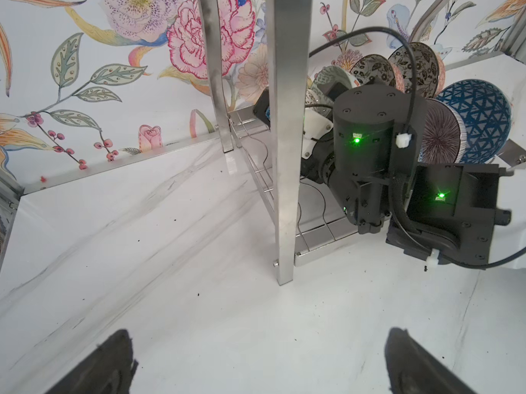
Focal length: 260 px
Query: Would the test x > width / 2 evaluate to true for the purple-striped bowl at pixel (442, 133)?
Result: yes
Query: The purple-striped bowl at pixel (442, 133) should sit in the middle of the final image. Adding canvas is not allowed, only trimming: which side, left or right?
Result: left
